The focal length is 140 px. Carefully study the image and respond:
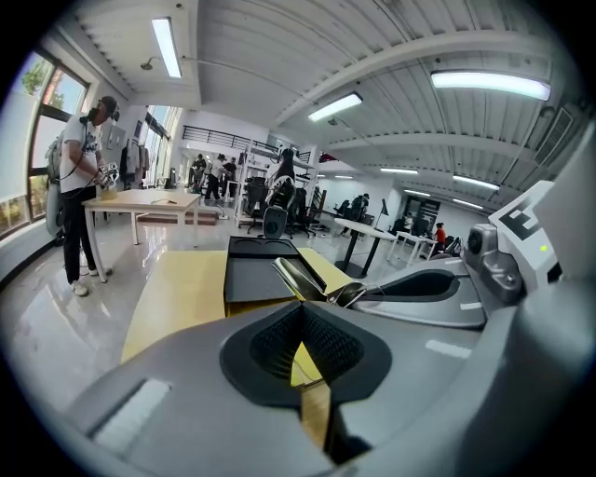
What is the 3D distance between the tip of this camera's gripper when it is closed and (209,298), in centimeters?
99.3

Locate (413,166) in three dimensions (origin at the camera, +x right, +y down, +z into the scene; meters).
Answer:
(10.787, -6.855, 10.757)

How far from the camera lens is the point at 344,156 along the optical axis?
43.504ft

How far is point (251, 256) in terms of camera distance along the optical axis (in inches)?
40.61

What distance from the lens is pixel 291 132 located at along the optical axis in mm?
10199

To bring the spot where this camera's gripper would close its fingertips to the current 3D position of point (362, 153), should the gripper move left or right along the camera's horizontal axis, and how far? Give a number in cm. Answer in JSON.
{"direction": "right", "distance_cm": 578.7}

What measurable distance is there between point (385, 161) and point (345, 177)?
204.46 inches

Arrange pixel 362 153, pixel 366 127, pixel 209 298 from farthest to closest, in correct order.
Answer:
pixel 362 153, pixel 366 127, pixel 209 298

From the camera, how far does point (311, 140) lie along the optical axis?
11261 mm

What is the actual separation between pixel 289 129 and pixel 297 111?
3.364 metres

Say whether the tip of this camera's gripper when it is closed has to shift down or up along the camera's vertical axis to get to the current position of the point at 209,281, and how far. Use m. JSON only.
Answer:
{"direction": "down", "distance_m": 0.292}

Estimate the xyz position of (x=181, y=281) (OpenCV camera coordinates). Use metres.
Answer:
(-0.898, 0.337, 0.826)

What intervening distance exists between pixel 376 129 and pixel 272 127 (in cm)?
773.5

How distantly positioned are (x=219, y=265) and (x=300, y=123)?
11.889 m

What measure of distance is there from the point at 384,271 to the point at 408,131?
9.024 meters

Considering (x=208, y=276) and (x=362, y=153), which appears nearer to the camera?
(x=208, y=276)

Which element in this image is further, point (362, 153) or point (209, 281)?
point (362, 153)

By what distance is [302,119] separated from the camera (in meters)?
8.433

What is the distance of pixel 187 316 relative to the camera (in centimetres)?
61.5

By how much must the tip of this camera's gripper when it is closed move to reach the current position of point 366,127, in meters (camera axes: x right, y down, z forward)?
(4.350, -7.495, 7.526)

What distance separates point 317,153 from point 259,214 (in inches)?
353.49

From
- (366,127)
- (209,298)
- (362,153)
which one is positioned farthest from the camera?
(362,153)

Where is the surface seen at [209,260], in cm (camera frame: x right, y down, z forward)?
(-87.4, 22.5, 117.0)

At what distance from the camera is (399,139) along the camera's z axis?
715.9 cm

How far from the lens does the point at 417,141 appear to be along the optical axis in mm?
6345

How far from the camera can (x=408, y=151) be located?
338.85 inches
